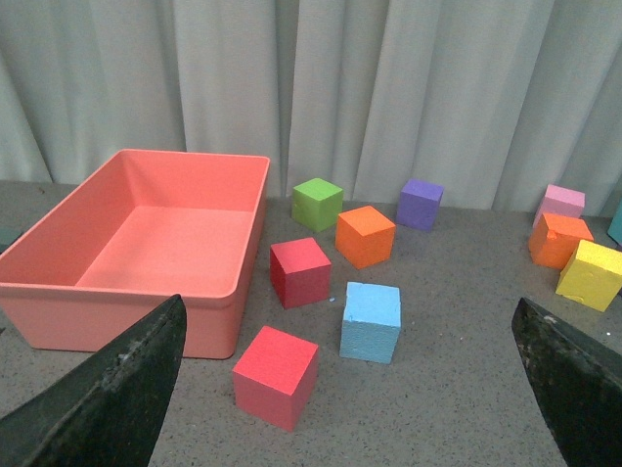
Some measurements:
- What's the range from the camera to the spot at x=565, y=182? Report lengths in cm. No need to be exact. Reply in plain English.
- The spot at x=565, y=182 sits 73 centimeters from the camera.
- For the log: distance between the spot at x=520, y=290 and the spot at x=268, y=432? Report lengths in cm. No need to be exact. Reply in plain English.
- As the crow flies, the spot at x=520, y=290 to the spot at x=268, y=432 is 40 centimeters.
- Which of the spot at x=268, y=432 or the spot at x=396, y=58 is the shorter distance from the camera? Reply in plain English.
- The nearer to the camera, of the spot at x=268, y=432 and the spot at x=396, y=58, is the spot at x=268, y=432.
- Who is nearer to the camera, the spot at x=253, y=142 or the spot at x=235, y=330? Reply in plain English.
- In this photo, of the spot at x=253, y=142 and the spot at x=235, y=330, the one closer to the camera is the spot at x=235, y=330.
